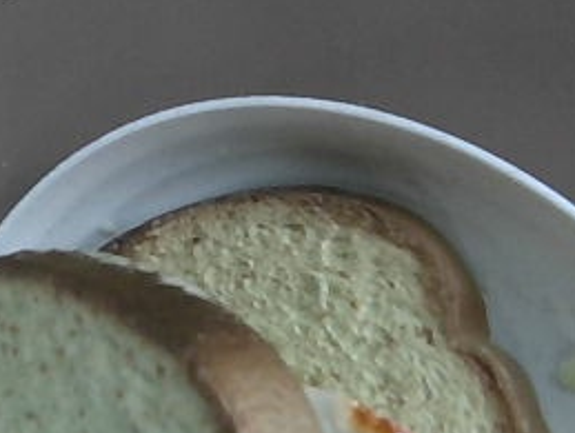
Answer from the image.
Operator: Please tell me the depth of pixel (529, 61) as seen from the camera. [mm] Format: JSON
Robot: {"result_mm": 214}
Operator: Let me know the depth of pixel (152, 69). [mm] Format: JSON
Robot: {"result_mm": 254}
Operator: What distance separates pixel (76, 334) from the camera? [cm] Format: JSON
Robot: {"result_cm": 14.5}
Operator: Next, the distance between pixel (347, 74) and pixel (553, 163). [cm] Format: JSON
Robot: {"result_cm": 4.8}
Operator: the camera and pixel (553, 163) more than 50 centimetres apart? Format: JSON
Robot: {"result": false}
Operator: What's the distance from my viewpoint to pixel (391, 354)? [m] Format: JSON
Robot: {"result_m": 0.212}
